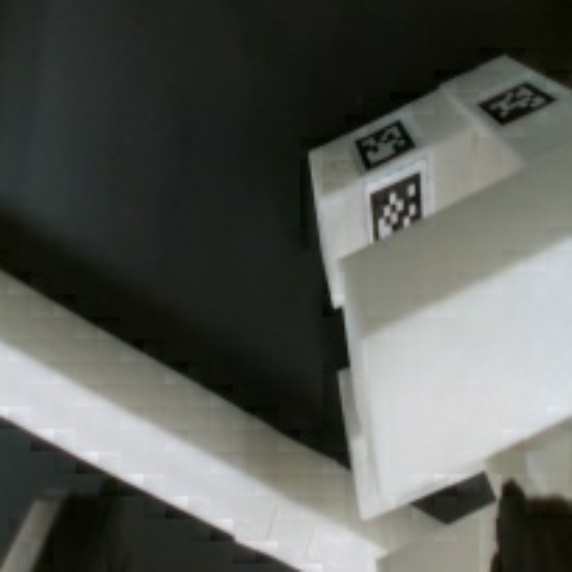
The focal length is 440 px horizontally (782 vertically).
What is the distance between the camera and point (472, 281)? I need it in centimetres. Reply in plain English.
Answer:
The camera is separated from point (472, 281) by 10.9 cm.
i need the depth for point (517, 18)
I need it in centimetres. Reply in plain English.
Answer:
The camera is separated from point (517, 18) by 19.5 cm.
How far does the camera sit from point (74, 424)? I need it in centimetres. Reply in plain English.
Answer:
The range from the camera to point (74, 424) is 19.2 cm.
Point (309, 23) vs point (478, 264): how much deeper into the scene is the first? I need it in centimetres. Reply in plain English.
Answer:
Point (309, 23) sits deeper in the scene than point (478, 264), by 7.7 cm.
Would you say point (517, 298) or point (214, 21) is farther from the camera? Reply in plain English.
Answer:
Out of point (517, 298) and point (214, 21), the one further from the camera is point (214, 21).
